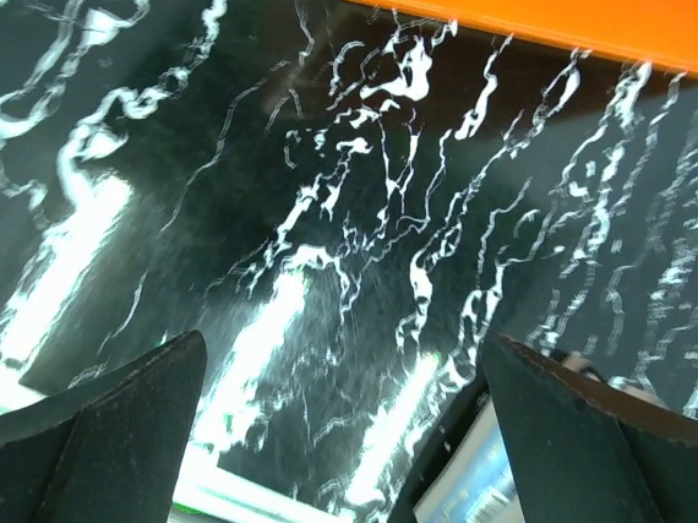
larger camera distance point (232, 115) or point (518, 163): point (518, 163)
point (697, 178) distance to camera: 16.3 inches
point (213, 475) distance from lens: 12.0 inches
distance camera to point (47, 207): 10.4 inches
